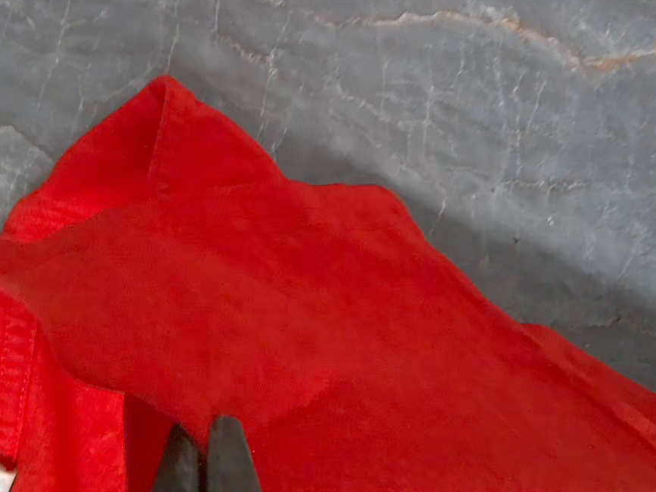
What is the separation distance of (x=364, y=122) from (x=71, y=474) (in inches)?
7.00

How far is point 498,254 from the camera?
25.5 cm

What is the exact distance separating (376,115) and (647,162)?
141 mm

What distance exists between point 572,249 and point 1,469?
0.837 ft

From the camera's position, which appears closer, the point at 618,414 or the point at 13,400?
the point at 13,400

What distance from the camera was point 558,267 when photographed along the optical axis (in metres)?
0.266

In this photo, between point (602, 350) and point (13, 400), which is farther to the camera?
point (602, 350)

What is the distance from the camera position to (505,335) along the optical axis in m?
0.238

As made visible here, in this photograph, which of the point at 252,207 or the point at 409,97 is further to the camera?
the point at 409,97

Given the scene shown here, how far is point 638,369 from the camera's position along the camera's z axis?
0.912ft

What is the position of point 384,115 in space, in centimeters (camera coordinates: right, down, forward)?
(2.4, -5.6, 23.8)

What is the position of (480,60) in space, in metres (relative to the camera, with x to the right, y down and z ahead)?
(0.070, -0.084, 0.258)

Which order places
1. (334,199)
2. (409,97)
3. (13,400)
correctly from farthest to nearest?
1. (409,97)
2. (334,199)
3. (13,400)

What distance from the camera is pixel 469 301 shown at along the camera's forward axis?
0.234 meters

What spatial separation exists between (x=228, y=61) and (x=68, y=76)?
0.069 meters

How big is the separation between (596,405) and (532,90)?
131mm

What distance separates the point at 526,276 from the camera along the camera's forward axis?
0.851 ft

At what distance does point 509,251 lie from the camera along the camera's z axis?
25.7cm

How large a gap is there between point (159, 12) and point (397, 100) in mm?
114

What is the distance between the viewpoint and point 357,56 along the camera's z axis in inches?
9.22

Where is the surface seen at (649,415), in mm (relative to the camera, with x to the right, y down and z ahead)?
(128, 63, 261)

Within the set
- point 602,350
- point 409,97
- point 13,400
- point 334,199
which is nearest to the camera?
point 13,400

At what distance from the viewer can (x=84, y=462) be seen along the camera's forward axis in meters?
0.181
